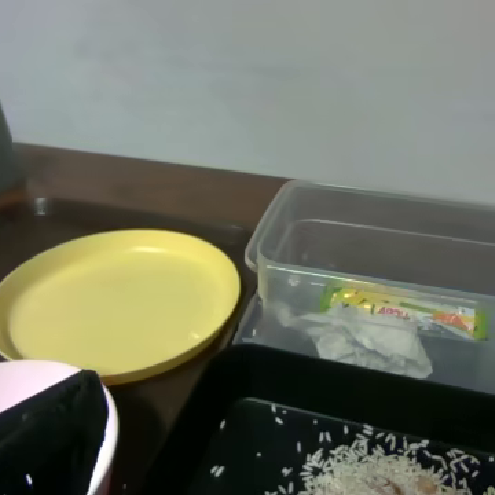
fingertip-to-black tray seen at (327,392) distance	0.20 metres
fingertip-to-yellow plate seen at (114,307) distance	0.31 metres
